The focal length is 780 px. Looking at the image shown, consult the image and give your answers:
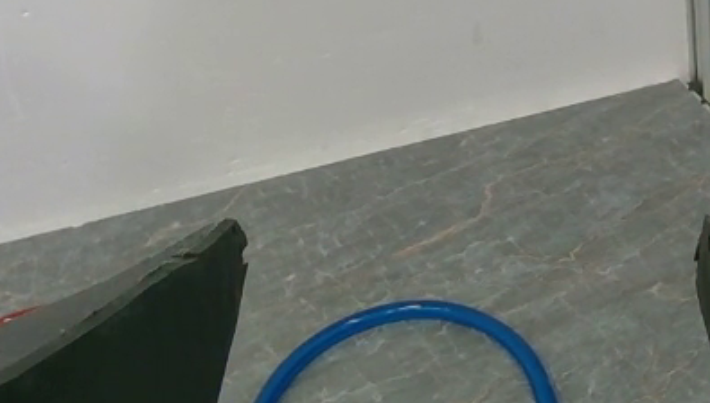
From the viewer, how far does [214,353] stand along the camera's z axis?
0.140 m

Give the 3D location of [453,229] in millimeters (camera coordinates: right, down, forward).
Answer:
(78, 21, 602)

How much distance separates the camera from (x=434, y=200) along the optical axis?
2.104 ft

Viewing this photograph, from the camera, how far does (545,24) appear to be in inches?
27.59

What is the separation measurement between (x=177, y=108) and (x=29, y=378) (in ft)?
2.198

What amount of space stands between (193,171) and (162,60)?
11.3 cm

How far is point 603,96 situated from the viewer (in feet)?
2.433

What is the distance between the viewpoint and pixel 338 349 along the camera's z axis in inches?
20.79

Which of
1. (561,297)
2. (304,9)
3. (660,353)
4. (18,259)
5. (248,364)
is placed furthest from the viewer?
(18,259)

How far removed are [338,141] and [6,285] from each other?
12.15 inches

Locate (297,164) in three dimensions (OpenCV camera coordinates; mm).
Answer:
(-53, -37, 769)

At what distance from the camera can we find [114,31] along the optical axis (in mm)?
697

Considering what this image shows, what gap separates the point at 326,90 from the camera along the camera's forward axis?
730 millimetres

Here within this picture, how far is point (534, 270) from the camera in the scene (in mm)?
536

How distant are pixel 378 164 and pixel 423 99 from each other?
0.262ft

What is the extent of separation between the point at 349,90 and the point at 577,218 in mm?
262

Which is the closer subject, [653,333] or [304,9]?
[653,333]

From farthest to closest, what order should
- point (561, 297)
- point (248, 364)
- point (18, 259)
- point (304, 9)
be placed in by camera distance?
point (18, 259) > point (304, 9) > point (248, 364) > point (561, 297)

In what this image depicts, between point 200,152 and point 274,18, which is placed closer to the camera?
point 274,18

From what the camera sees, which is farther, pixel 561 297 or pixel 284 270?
pixel 284 270

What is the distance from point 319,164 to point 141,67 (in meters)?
0.182

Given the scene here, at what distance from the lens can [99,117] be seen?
0.739 m

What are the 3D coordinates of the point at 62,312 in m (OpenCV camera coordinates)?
(-0.036, 0.014, 0.105)
